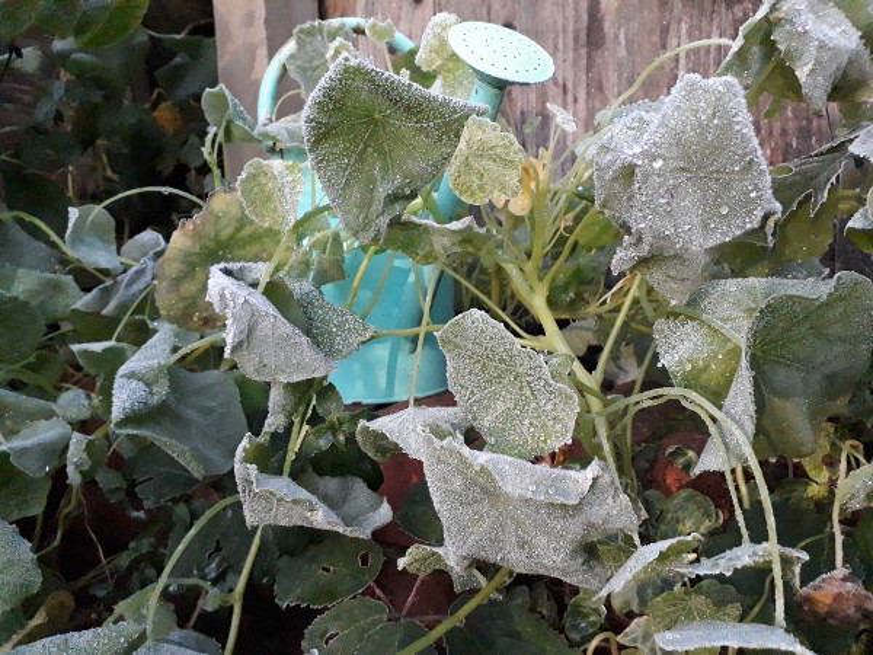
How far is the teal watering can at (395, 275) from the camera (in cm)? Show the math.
Edge pixels: (400, 31), (400, 400)
Physical size: about 34.0 cm
Size in pixels = 400 - 31 = 369 px
Focal length: about 780 px
Depth = focal length * physical size / size in pixels = 780 * 34.0 / 369 = 71.9 cm
